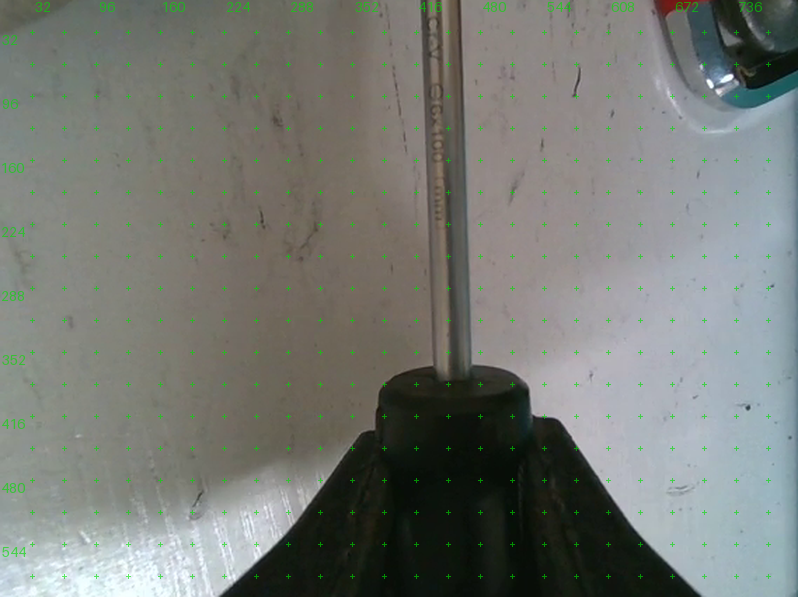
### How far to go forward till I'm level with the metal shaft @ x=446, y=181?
0.9 cm

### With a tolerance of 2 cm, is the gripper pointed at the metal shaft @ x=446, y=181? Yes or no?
no

